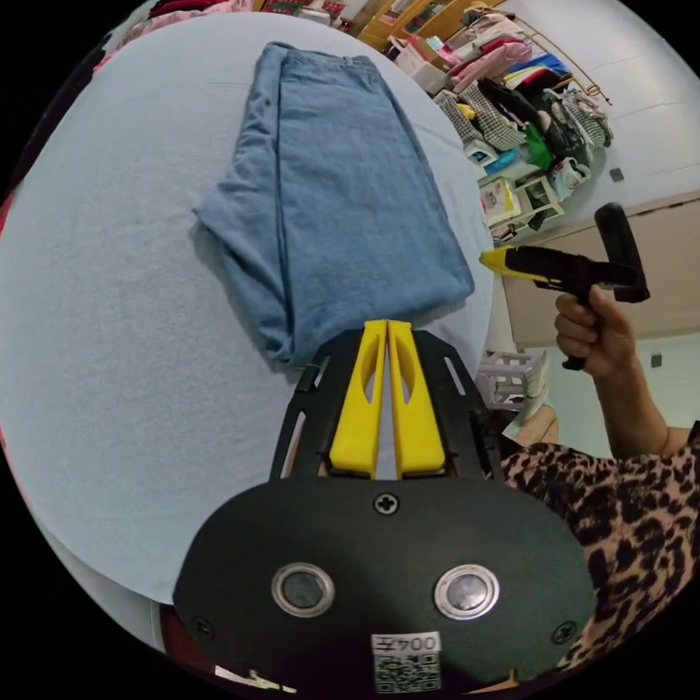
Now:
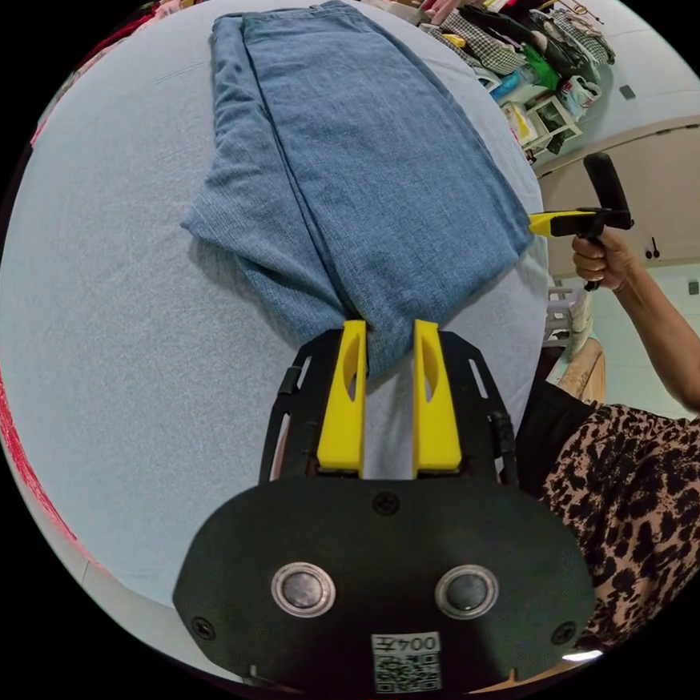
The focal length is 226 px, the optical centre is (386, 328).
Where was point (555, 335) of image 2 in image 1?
[511, 399]
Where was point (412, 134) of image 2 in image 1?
[381, 188]
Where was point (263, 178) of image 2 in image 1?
[258, 195]
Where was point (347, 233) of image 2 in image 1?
[304, 248]
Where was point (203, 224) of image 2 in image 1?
[207, 213]
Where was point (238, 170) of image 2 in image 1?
[242, 184]
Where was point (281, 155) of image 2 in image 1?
[276, 182]
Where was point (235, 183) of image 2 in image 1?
[237, 192]
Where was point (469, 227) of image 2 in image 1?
[409, 268]
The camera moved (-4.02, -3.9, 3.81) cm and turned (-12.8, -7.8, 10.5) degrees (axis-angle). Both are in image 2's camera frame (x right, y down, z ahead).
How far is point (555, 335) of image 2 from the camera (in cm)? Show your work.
In image 1: (511, 399)
Lens distortion: too large to triangulate
Depth by eye ≈ 145.1 cm
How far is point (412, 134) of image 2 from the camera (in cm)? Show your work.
In image 1: (381, 188)
Lens distortion: too large to triangulate
Depth by eye ≈ 18.8 cm
